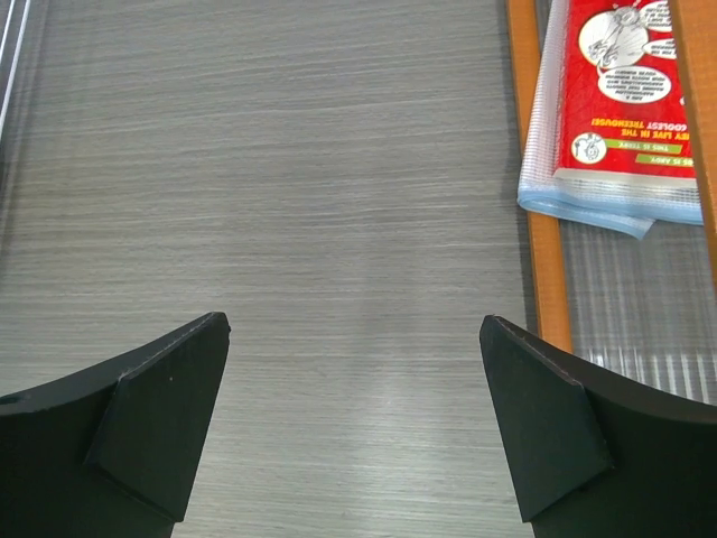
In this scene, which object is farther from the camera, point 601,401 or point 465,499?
point 465,499

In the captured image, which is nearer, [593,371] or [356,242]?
[593,371]

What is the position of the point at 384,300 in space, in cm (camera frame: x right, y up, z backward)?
(2.0, -2.6, -35.1)

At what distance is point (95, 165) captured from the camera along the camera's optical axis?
0.413m

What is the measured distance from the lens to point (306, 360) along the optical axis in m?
0.354

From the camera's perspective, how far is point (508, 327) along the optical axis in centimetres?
12.7

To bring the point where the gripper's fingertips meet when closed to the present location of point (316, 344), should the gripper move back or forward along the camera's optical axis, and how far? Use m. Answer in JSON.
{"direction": "forward", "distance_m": 0.205}

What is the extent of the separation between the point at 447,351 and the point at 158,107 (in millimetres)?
345

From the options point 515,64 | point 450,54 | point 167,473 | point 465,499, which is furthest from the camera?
point 450,54

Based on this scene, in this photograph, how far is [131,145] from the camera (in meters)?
0.410

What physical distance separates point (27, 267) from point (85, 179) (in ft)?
0.323

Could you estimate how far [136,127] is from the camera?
16.23 inches

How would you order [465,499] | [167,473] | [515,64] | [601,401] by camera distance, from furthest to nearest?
[515,64], [465,499], [167,473], [601,401]

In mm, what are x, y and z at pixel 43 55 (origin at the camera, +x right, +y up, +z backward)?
(-322, 216, -441)

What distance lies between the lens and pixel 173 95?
41.1cm

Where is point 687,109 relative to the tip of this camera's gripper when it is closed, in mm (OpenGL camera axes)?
(149, 89, -45)

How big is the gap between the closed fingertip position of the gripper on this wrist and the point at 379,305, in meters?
0.203

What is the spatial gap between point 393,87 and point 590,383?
342 millimetres

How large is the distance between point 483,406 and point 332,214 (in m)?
0.193

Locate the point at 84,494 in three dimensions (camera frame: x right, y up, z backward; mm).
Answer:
(-47, -38, -74)

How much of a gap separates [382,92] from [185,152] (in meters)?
0.187

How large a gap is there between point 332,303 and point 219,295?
9.9 cm

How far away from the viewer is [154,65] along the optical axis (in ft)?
1.375

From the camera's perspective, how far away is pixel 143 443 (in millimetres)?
92

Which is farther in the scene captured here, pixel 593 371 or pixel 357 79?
pixel 357 79

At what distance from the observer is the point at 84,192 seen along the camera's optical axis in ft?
1.348

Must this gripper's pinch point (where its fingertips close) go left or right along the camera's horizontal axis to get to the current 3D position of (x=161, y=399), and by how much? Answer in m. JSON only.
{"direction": "left", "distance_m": 0.043}
